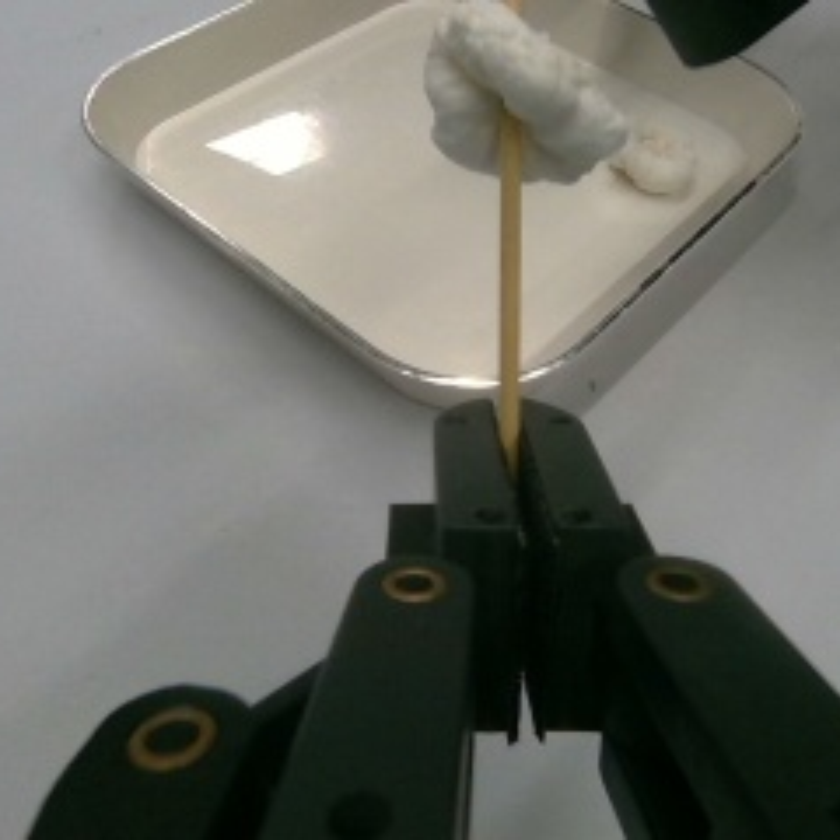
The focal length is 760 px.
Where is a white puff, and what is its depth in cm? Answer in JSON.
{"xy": [491, 64], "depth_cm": 8.9}
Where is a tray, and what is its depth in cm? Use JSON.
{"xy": [260, 117], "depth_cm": 21.8}
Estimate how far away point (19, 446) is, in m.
0.15
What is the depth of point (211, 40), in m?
0.22
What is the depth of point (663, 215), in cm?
19.9
